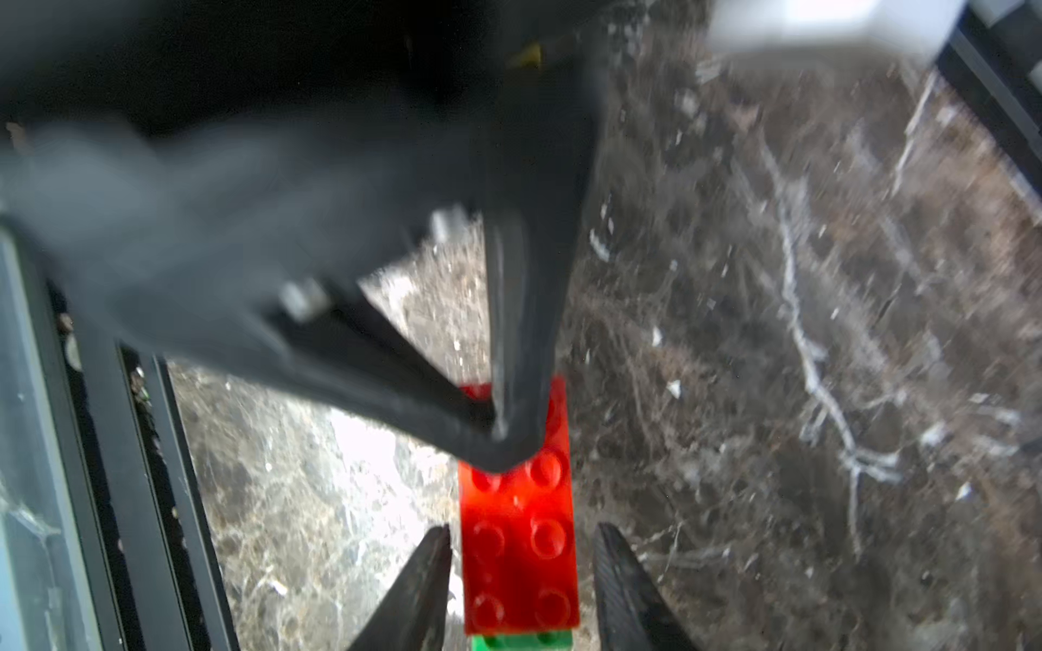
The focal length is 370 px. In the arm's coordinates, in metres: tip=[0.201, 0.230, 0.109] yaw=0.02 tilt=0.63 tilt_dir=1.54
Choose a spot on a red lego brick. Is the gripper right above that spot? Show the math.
Red lego brick: at (515, 507)
Going straight down, the gripper lands at: (518, 542)
Offset right in the picture: about -0.001 m
Offset up in the picture: about 0.008 m
Picture right, in the arm's axes = (cos(yaw), sin(yaw)) = (cos(0.02), sin(0.02)) = (1.000, 0.020)
Picture up, in the arm's axes = (-sin(yaw), cos(yaw)) = (-0.020, 1.000)
Move = offset right * picture right + offset up * picture up = -0.001 * (1.000, 0.020) + 0.008 * (-0.020, 1.000) = (-0.001, 0.008) m
Target = tip + move = (0.201, 0.230) + (-0.001, 0.008) = (0.200, 0.238) m
Distance to move = sqrt((-0.001)^2 + 0.008^2) = 0.008 m
Lined up (within 0.02 m)? 0.008 < 0.02, so yes
